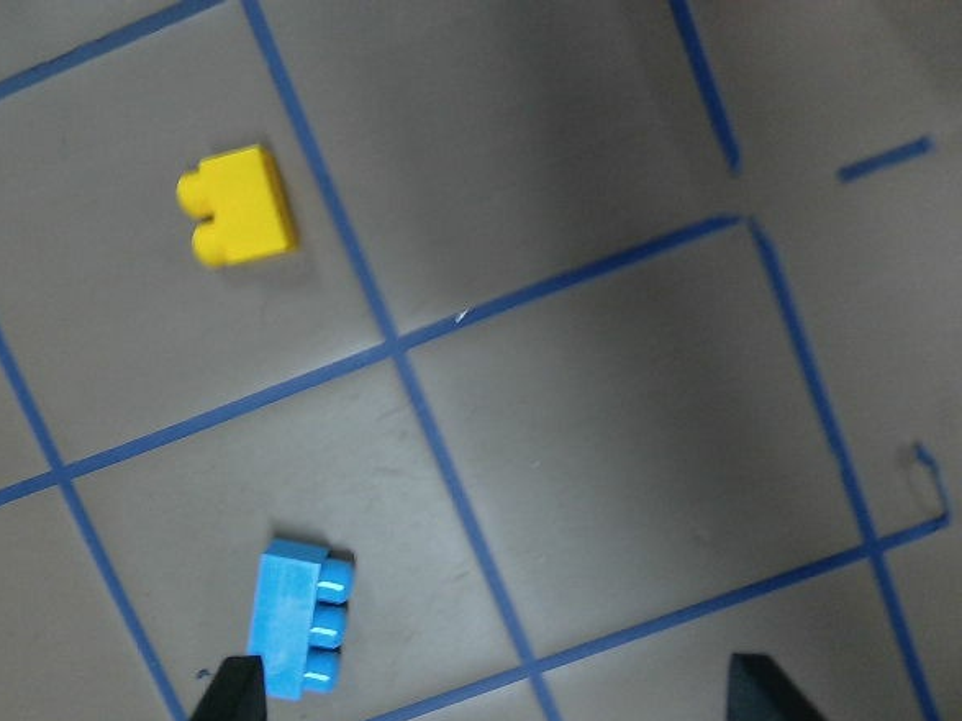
Right now, the yellow block seen at (x=231, y=192) is 36.2 centimetres from the gripper tips.
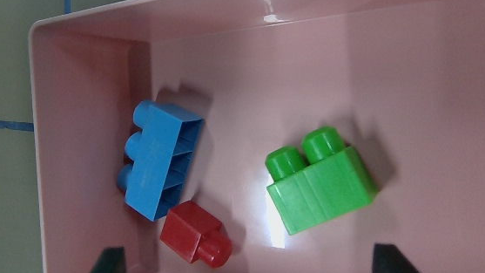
Right now, the red block seen at (x=191, y=232) is 18.4 centimetres from the gripper tips.
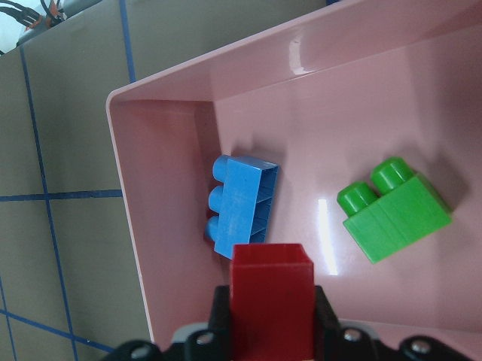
Right now, the blue block seen at (x=242, y=201) is 16.4 centimetres from the gripper tips.
